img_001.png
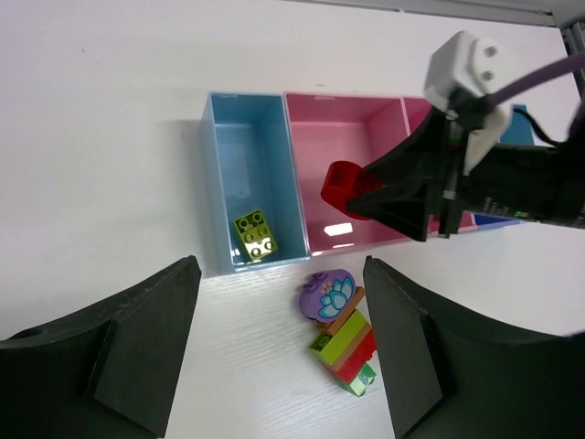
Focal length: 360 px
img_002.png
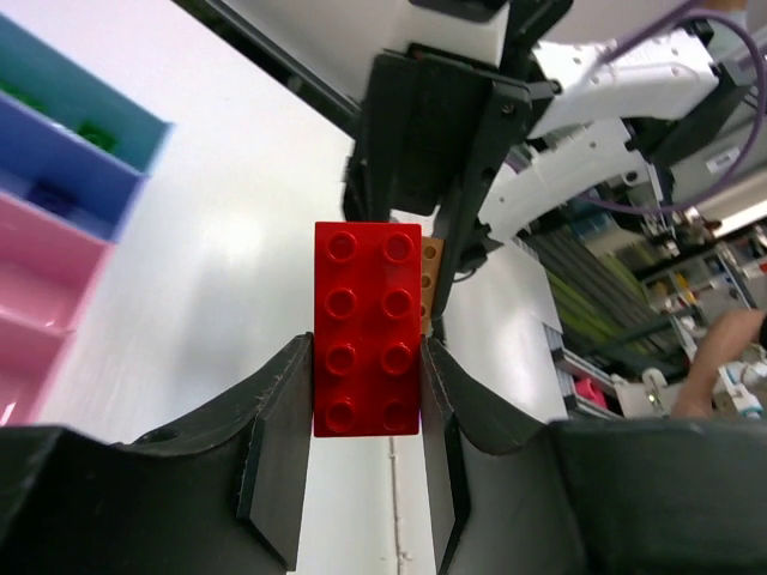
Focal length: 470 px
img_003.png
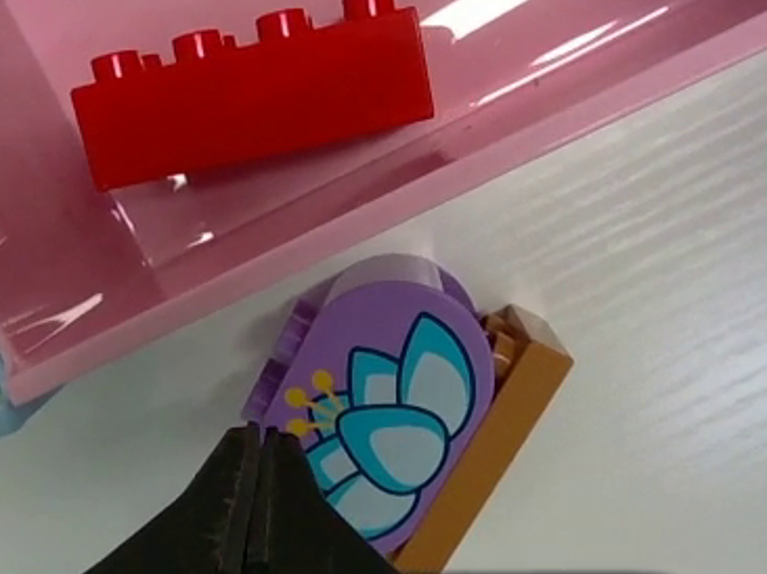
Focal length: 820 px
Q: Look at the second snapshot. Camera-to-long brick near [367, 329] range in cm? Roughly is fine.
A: 14
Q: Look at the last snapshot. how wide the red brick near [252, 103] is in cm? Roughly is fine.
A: 2
